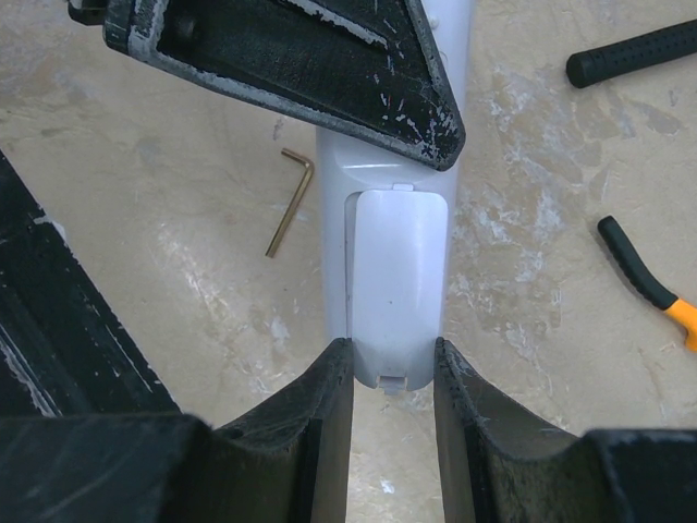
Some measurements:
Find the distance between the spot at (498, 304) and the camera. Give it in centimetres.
around 26.7 centimetres

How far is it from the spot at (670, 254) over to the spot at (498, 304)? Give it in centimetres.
around 10.7 centimetres

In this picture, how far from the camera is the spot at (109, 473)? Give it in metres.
around 0.033 metres

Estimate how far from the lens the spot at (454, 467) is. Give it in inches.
around 3.3 inches

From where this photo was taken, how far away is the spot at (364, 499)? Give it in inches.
around 10.6 inches

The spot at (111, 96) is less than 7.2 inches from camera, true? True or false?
false

